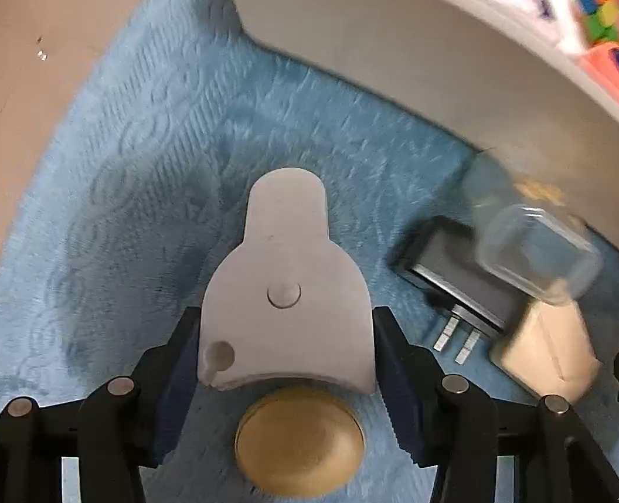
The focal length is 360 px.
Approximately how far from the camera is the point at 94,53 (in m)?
0.848

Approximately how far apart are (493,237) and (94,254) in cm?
18.3

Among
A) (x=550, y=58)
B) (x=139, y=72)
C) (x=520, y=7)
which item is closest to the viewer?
(x=550, y=58)

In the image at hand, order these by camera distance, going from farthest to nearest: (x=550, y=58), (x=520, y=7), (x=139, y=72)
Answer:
1. (x=139, y=72)
2. (x=520, y=7)
3. (x=550, y=58)

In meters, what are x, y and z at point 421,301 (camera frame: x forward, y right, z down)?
(0.169, 0.054, 0.025)

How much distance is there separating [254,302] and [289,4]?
120 mm

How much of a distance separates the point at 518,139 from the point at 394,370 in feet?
0.396

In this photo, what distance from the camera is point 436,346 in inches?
6.44

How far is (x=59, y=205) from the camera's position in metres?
0.163

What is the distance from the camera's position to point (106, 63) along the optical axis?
0.558ft

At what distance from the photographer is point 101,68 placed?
0.557 ft

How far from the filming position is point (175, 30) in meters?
0.173

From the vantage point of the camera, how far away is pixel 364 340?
0.340ft

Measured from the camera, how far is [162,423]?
7.0 centimetres

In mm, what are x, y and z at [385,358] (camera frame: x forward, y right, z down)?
(97, 22, 30)

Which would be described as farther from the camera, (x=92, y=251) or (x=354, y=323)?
(x=92, y=251)

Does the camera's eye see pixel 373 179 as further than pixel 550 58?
Yes

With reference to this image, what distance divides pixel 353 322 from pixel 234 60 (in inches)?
5.97

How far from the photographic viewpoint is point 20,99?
0.828m

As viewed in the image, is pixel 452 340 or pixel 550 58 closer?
pixel 550 58

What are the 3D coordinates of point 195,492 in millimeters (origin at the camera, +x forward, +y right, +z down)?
(156, -58, 131)

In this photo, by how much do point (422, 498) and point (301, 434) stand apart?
0.093 metres

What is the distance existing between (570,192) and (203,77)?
0.679 ft
